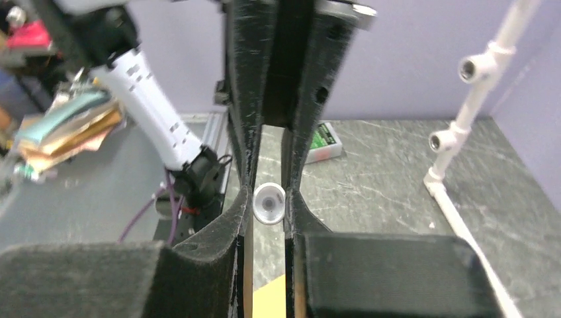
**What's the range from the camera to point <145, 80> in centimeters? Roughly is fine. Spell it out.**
forty-three centimetres

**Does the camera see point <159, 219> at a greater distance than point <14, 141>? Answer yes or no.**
no

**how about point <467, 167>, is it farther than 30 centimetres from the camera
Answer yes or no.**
yes

